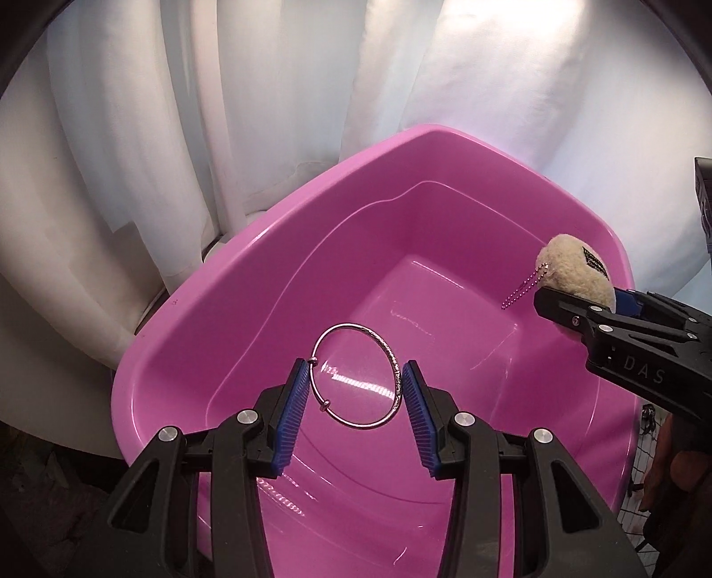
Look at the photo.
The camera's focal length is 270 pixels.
How far off is the glossy pink plastic tub at x=248, y=285 from whoever took this picture? [millimeters]

136mm, roughly.

The surface at x=444, y=230 vs the surface at x=163, y=150: is the first one farther from the camera?

Yep

When you look at this picture and think about how far things are from the camera, which would you say is nearer, the surface at x=292, y=339 or the surface at x=138, y=257?

The surface at x=292, y=339, I think.

How far is the surface at x=230, y=380 from me, looking through this camera? [millimeters]

I'd say 154mm.

How far are the glossy pink plastic tub at x=248, y=285 and the surface at x=410, y=131 from each other? [millimeters]

~200mm

